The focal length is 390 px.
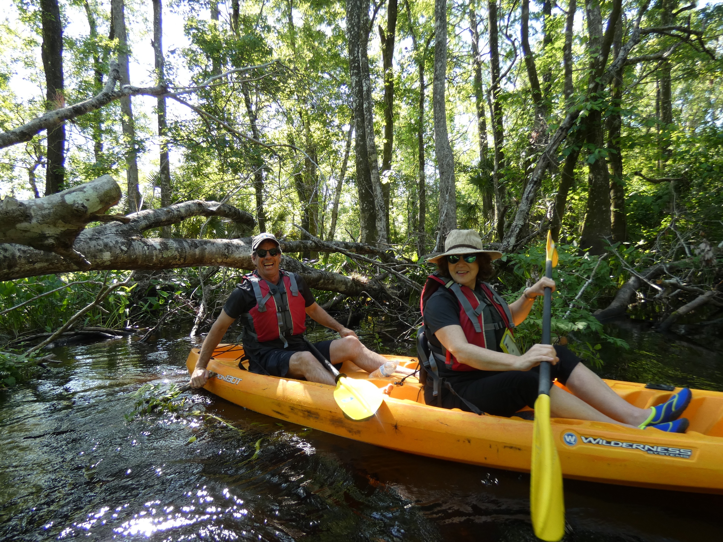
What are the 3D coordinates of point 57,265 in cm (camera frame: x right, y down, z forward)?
(-231, -4, 299)

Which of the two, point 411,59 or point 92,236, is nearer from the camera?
point 92,236

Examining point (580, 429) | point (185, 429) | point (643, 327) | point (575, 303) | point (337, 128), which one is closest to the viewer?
point (580, 429)

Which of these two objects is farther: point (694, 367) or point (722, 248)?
point (722, 248)

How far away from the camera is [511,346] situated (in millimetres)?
2502

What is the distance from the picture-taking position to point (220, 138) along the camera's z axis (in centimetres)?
608

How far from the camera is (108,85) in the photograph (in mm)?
4555

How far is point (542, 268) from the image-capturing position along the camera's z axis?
14.4ft

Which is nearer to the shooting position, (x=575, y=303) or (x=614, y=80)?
(x=575, y=303)

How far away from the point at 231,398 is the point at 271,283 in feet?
3.66

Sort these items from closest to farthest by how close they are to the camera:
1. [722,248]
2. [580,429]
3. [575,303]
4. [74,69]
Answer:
[580,429] < [575,303] < [722,248] < [74,69]

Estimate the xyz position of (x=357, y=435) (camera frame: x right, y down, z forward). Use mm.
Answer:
(-31, 1161, 2762)

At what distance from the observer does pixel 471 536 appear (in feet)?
6.17

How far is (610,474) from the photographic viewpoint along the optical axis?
2027mm

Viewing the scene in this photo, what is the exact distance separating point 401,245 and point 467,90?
9.36 meters

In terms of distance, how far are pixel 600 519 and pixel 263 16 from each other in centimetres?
1587

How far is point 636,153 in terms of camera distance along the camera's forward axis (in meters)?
10.4

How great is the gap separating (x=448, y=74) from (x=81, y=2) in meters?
10.6

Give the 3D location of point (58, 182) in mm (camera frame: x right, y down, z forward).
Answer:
(-5819, -1694, 7535)

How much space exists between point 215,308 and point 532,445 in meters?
5.78

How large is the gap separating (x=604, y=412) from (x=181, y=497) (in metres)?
2.52

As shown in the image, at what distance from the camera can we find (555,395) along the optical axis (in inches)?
90.1

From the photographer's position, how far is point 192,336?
6617 millimetres
